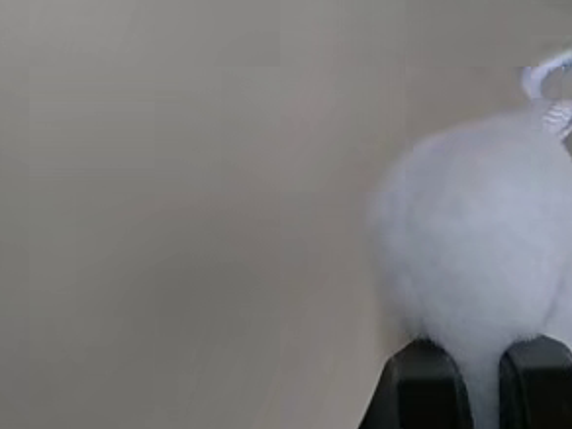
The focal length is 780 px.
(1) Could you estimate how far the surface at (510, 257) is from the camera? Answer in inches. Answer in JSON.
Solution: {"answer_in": 3.4}
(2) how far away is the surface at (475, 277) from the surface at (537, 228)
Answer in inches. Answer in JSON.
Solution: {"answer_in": 0.5}
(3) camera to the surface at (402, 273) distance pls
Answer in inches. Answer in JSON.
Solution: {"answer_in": 3.5}
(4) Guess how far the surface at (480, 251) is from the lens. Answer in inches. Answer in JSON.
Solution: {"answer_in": 3.4}
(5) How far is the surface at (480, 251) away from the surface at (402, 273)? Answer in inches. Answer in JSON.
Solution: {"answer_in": 0.4}
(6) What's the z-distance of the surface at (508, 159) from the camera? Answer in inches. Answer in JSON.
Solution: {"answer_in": 3.8}
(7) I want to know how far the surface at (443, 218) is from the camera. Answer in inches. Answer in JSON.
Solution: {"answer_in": 3.5}
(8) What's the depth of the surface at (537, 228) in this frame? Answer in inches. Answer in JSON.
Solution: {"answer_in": 3.6}
